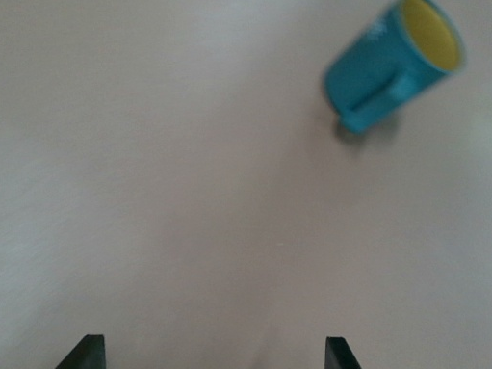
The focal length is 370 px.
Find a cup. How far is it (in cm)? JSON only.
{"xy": [411, 47], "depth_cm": 28.7}
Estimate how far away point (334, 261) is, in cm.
30.6
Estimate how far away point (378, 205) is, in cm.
35.3
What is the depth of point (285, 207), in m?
0.302
